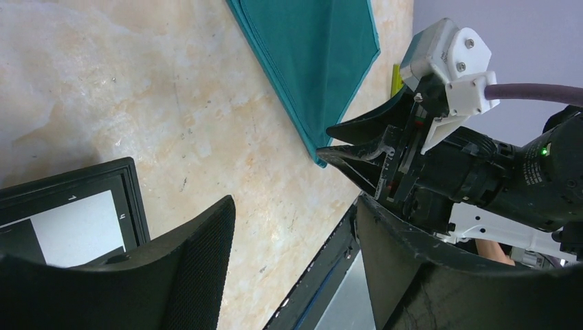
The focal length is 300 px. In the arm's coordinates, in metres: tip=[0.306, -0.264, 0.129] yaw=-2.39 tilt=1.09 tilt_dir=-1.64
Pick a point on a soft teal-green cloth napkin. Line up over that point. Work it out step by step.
Soft teal-green cloth napkin: pixel (312, 38)
Going straight down, the gripper lands at: (167, 171)
Offset right in the image ≈ 0.179 m
Offset up in the image ≈ 0.116 m
Image right, in the arm's axes = (cos(yaw), sin(yaw)) = (cos(-2.39), sin(-2.39)) = (-0.731, -0.683)
Image up, in the arm's axes = (-sin(yaw), cos(yaw)) = (0.683, -0.731)
Move = offset right · image right + offset up · image up = 0.179 · (-0.731, -0.683) + 0.116 · (0.683, -0.731) = (-0.052, -0.207) m
New position = tip + move = (0.306, -0.264) + (-0.052, -0.207) = (0.254, -0.471) m
Distance to move = √((-0.052)² + (-0.207)²) = 0.213 m
Lined up already (within 0.02 m)? 0.213 ≥ 0.02, so no
